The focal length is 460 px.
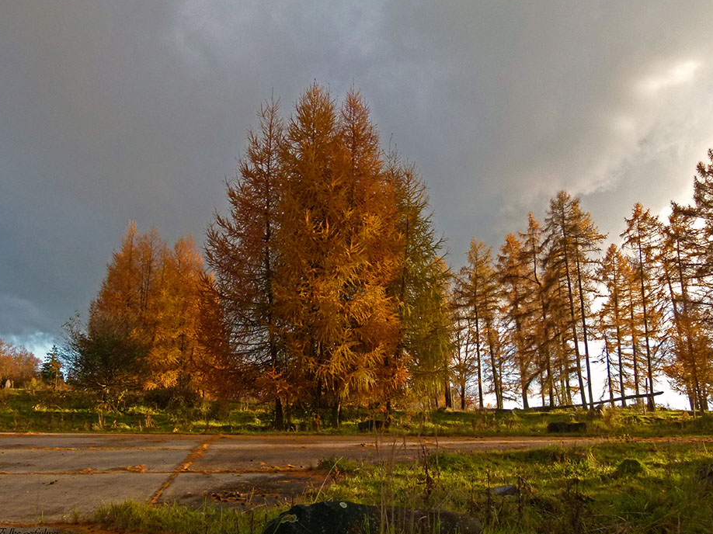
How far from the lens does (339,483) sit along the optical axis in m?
5.91

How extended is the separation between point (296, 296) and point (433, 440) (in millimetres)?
5434

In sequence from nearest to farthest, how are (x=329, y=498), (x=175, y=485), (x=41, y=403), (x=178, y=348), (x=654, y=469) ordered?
(x=329, y=498) → (x=175, y=485) → (x=654, y=469) → (x=41, y=403) → (x=178, y=348)

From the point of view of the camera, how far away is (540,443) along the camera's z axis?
11.0 m

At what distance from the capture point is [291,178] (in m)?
15.4

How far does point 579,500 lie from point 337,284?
10.7 metres

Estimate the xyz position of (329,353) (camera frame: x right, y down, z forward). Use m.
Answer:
(-0.84, 2.71, 14.49)

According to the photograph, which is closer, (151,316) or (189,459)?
(189,459)

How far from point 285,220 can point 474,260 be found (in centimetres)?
2124

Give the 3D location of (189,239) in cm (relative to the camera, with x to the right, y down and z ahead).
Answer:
(-1169, -194, 3220)

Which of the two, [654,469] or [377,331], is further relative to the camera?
[377,331]

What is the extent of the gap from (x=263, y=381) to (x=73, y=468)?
695 centimetres

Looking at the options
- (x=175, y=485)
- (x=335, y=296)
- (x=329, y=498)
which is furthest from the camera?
(x=335, y=296)

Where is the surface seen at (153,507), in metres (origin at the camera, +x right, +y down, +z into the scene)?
(-2.04, 2.41, 4.69)

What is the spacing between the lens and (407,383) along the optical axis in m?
17.2

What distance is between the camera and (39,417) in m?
16.3

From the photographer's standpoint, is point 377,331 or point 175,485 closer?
point 175,485

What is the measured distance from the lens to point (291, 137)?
1609 cm

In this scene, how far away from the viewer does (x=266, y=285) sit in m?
15.3

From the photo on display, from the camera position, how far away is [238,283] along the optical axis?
1503 cm

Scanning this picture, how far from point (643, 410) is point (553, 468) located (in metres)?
19.5

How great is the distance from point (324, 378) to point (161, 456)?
600cm

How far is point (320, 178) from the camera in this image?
14991 millimetres
